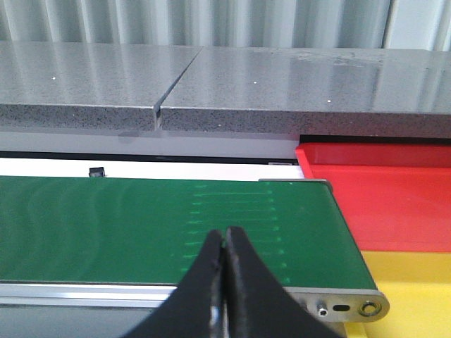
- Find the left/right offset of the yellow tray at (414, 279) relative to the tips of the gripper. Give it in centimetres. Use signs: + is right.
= 17.8
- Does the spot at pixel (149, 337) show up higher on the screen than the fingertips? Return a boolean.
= false
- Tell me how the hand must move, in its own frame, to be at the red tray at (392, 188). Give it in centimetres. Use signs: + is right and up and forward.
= [23.4, -14.0, 35.5]
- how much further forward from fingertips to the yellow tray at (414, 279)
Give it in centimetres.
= 17.6
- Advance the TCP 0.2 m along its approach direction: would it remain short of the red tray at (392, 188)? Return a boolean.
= true
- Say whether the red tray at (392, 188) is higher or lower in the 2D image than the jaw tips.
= higher
